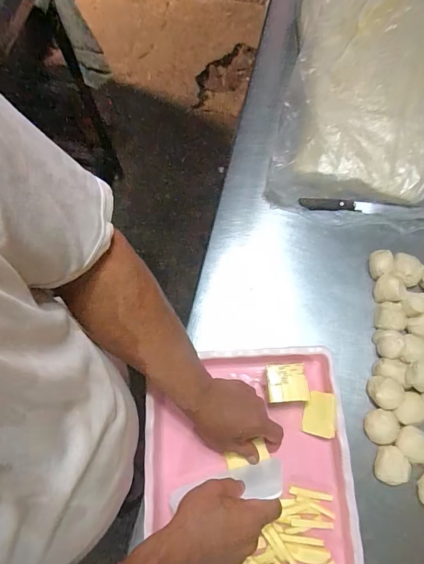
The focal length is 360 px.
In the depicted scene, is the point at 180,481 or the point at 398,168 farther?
the point at 398,168

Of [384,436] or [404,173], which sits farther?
[404,173]

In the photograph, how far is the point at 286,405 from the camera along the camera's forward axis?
1.684 ft

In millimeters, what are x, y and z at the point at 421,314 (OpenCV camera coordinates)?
(319, 52, 522)

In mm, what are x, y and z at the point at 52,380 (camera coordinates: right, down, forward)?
(-106, 68, 242)

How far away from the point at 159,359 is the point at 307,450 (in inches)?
10.61

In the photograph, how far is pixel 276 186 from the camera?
1.956ft

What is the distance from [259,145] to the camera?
0.675 metres

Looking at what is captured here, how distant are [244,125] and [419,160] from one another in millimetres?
314

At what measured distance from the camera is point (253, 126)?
0.696 meters

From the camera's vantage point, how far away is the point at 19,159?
0.232m

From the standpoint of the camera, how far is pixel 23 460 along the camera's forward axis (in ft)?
0.792

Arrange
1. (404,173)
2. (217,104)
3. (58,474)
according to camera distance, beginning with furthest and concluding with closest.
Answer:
(217,104) → (404,173) → (58,474)

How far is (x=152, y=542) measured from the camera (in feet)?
1.091

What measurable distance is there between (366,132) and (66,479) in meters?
0.644

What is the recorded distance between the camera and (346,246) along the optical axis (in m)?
0.602

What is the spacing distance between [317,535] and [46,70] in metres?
1.351

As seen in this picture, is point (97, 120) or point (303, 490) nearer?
point (303, 490)

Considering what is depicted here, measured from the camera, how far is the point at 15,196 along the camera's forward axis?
227mm

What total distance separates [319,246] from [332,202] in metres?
0.083

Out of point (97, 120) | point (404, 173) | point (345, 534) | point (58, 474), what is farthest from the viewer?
point (97, 120)

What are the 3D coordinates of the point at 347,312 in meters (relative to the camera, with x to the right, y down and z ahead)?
(0.221, 0.052, 0.561)

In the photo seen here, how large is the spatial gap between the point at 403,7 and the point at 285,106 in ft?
1.026
